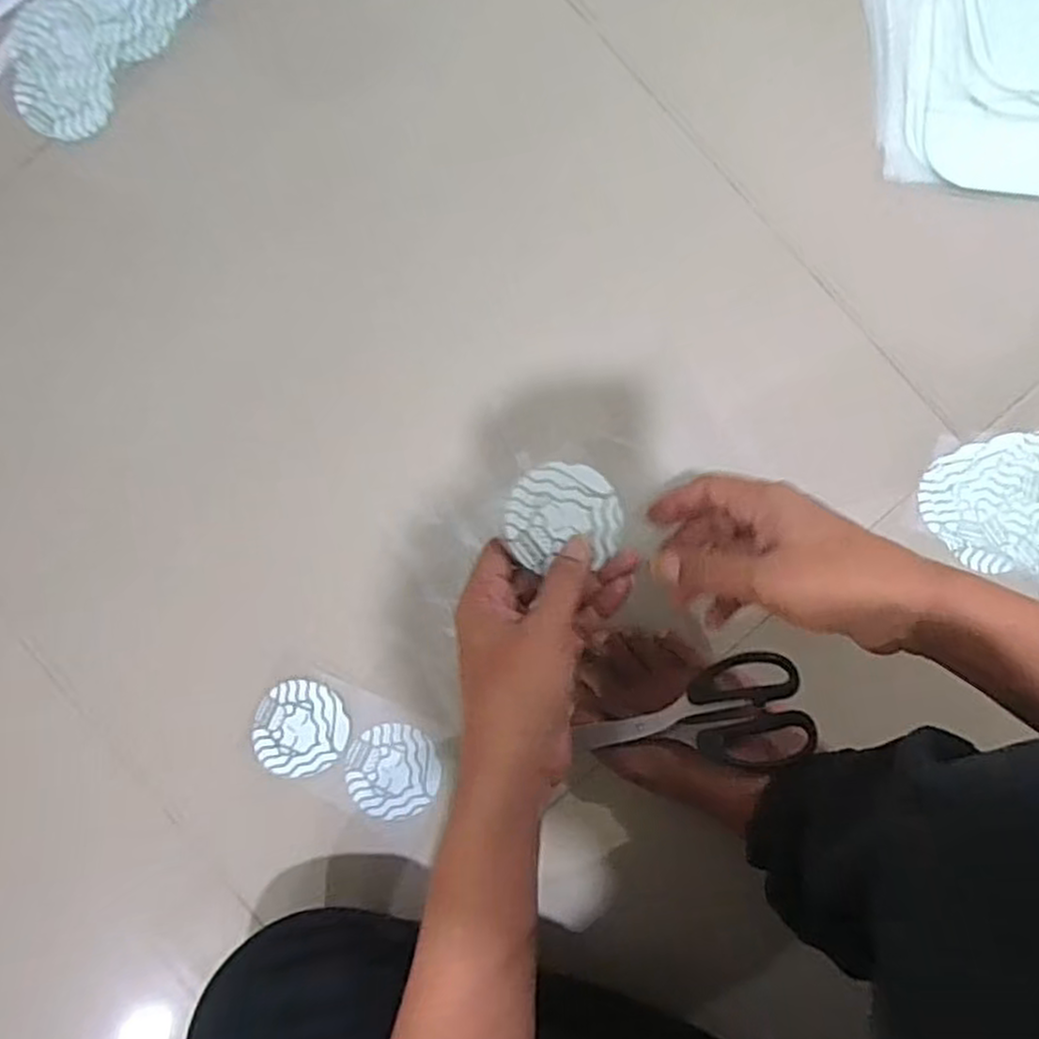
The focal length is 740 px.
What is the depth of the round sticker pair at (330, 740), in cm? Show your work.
Edge pixels: (256, 710), (440, 790)
Actual size ≈ 14.4 cm
Apparent size = √((440 − 256)² + (790 − 710)²) = 201 px
Distance from the camera = focal length × actual size / apparent size = 740 × 14.4 / 201 = 53.0 cm
